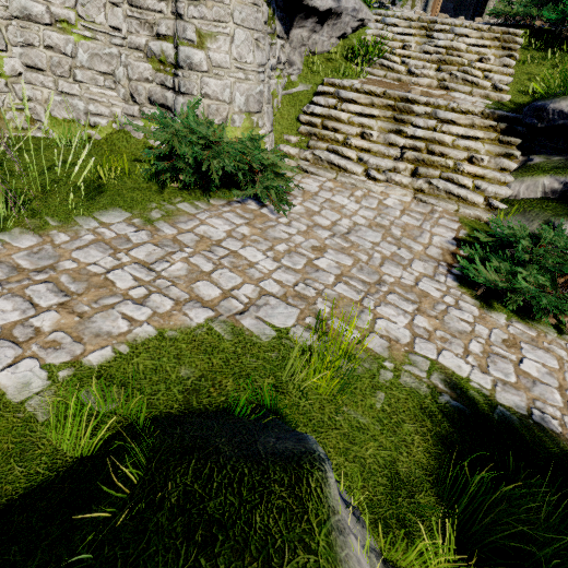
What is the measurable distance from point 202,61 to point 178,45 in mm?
627

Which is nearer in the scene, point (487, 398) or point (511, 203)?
point (487, 398)

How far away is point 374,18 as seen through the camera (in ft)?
35.9

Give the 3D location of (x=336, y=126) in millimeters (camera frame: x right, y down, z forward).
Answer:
(1218, -3605, 7953)

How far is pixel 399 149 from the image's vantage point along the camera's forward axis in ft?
25.0

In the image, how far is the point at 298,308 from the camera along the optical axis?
3968 mm

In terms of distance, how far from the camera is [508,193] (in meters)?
6.77

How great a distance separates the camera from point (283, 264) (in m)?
4.65

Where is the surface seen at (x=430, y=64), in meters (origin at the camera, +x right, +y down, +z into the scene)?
(4.11, -6.11, 9.63)

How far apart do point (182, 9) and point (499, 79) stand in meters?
8.10

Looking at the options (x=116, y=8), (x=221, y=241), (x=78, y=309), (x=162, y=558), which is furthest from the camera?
(x=116, y=8)

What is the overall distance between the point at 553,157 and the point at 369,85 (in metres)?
4.41

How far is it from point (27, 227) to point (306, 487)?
4359 mm

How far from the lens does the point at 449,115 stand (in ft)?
25.6

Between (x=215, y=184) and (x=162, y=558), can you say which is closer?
(x=162, y=558)

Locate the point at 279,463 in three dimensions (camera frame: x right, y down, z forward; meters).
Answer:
(-0.02, 0.95, 1.85)

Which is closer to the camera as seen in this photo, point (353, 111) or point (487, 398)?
point (487, 398)

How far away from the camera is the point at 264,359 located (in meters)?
3.26

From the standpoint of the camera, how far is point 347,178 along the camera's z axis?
7.21 meters

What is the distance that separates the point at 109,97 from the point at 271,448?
7.58 metres

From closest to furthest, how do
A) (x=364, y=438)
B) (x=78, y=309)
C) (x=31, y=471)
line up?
(x=31, y=471) < (x=364, y=438) < (x=78, y=309)

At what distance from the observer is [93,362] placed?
9.59 ft

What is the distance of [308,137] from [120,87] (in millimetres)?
3962
